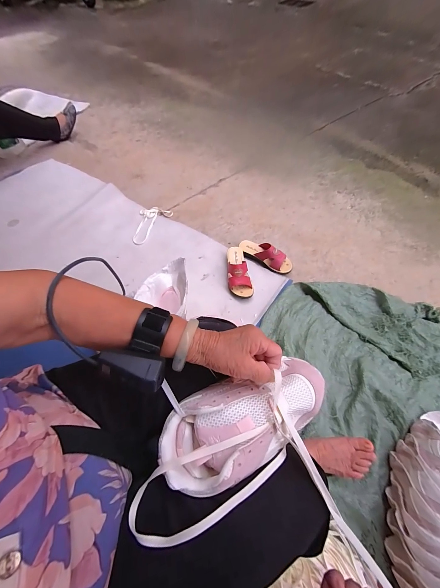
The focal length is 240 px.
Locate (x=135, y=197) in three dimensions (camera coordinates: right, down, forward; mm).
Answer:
(-425, -486, 1207)

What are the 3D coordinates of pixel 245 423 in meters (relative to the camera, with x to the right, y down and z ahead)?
(0.030, 0.153, 0.285)

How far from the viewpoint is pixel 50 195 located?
1.258 meters

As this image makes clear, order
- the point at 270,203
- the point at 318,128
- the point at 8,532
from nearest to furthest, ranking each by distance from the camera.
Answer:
1. the point at 8,532
2. the point at 270,203
3. the point at 318,128

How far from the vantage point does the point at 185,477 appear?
0.272 m

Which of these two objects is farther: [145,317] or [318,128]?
[318,128]

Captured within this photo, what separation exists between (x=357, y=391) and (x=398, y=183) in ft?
3.792

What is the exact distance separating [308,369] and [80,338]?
0.296 m

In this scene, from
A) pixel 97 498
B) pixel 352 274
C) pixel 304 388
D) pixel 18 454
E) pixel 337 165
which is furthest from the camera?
pixel 337 165

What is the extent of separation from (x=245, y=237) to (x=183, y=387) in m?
0.838

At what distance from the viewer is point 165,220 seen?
112.4 cm

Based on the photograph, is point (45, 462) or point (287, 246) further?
point (287, 246)

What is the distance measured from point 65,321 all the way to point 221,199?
108.7 cm

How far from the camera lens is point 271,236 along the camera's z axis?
1.070 meters

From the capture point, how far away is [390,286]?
3.034 feet

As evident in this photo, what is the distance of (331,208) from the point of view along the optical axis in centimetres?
116.3

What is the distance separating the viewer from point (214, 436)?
0.913 ft

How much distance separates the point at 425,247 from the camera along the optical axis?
1022mm

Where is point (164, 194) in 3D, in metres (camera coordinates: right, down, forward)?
(-0.279, -0.501, 1.206)

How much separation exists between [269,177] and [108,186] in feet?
2.772

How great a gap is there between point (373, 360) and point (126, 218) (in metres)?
1.161

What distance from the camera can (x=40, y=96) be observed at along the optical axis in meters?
1.767

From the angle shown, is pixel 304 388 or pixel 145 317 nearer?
pixel 145 317
